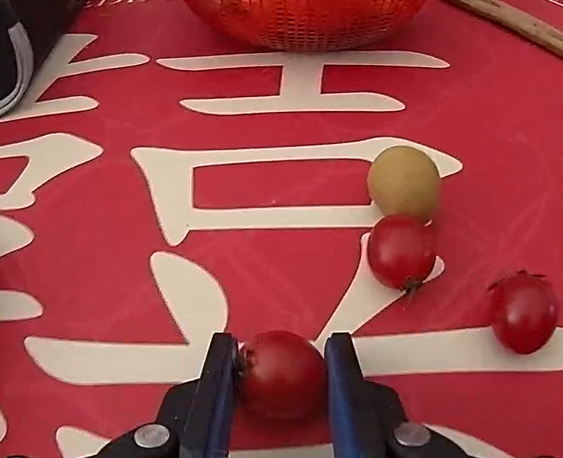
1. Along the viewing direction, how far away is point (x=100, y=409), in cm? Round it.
That's 12 cm.
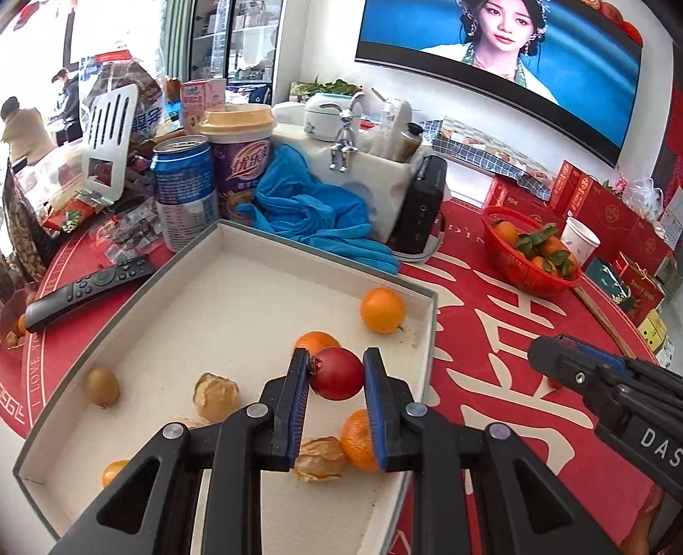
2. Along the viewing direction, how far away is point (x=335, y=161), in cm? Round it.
That's 27 cm.
